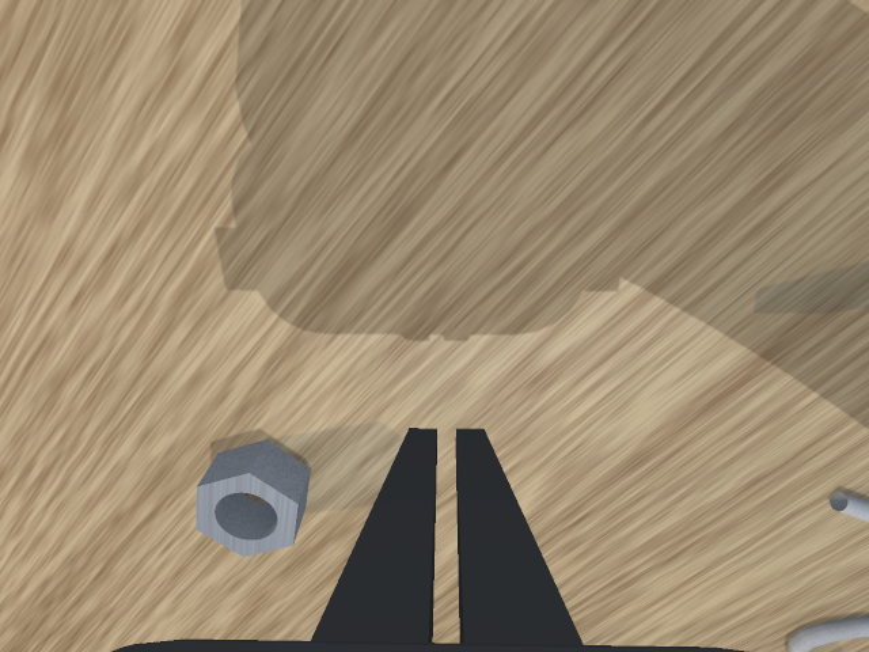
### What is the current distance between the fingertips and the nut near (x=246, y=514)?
Approximately 96mm.

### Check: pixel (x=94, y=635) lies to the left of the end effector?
Yes

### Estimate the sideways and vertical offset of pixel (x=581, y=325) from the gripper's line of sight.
Shift it 40mm to the right and 15mm up.

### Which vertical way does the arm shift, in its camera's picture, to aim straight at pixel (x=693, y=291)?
The gripper should go up.

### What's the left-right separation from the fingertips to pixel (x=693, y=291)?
Looks like 71mm to the right.

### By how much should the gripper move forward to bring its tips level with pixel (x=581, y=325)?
Approx. 39mm.

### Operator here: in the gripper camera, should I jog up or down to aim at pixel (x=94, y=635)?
Down, in the camera frame.

